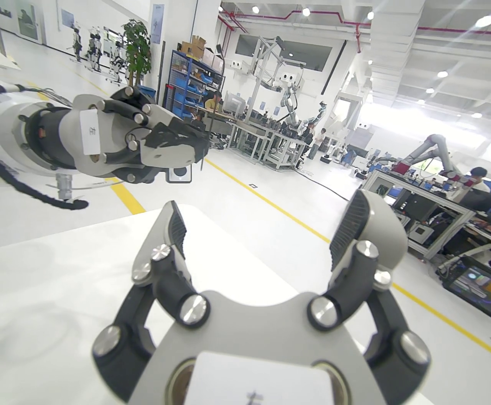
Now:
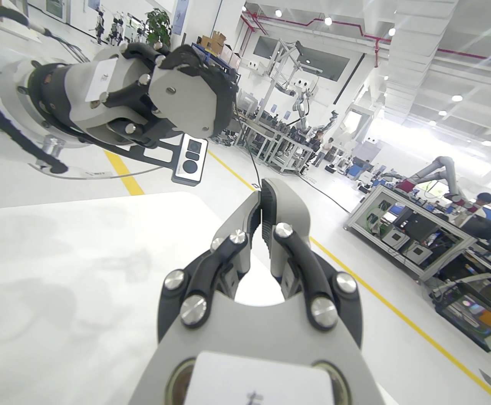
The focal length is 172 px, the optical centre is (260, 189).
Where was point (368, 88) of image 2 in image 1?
[354, 74]
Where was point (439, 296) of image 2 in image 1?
[445, 272]
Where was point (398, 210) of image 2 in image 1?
[396, 192]
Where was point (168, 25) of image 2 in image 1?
[146, 35]
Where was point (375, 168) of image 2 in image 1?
[370, 153]
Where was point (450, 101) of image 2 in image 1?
[435, 77]
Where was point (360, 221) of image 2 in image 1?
hidden
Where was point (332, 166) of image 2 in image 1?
[327, 157]
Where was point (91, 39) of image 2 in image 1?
[70, 57]
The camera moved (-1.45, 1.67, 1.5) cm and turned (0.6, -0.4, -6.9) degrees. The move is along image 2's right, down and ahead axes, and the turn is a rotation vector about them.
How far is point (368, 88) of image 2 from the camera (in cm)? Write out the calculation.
Same point in image 1: (354, 74)
Lens distortion: small
Without the rotation = (354, 74) rotated by (-0.6, 0.4, 6.9) degrees = (368, 88)
Parallax in x = 368 − 368 = 0 px, too small to triangulate
Estimated depth ≈ 586.1 cm
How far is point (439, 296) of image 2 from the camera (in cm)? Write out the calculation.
Same point in image 1: (445, 272)
Lens distortion: small
Without the rotation = (445, 272) rotated by (-0.6, 0.4, 6.9) degrees = (437, 297)
Parallax in x = 437 − 439 = -2 px, too small to triangulate
Estimated depth ≈ 217.5 cm
